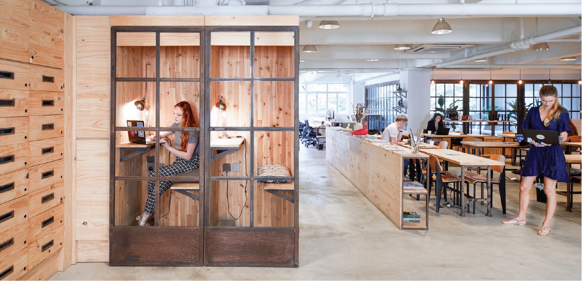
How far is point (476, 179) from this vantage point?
5680 mm

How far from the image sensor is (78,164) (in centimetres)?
378

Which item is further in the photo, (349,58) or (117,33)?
(349,58)

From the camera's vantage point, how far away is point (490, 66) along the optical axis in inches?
487

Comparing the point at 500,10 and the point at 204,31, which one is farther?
the point at 500,10

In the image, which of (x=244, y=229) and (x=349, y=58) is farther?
(x=349, y=58)

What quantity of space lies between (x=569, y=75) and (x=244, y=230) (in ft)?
52.9

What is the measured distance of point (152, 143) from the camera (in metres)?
3.99

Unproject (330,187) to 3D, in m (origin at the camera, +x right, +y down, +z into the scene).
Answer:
(0.79, 0.92, 7.69)

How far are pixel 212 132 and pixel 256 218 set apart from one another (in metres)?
1.31

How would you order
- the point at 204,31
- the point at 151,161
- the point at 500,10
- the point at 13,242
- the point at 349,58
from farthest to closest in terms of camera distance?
the point at 349,58
the point at 500,10
the point at 151,161
the point at 204,31
the point at 13,242

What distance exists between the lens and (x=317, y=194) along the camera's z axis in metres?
7.06

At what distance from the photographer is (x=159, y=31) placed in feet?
12.0

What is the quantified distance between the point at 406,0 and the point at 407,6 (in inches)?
45.4

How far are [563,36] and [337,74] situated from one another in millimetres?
13267

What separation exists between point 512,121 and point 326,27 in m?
10.7

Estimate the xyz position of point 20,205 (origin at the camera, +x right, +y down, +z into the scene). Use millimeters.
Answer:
(-2097, 501, 3035)

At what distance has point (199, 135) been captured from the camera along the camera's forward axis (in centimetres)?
379

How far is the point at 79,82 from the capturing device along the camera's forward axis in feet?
12.2

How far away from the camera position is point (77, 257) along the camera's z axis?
3.85m

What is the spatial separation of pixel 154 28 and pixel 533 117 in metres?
4.47

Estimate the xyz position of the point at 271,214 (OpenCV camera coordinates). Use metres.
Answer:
(-0.23, 0.89, 4.73)

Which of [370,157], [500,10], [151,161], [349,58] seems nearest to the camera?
[151,161]
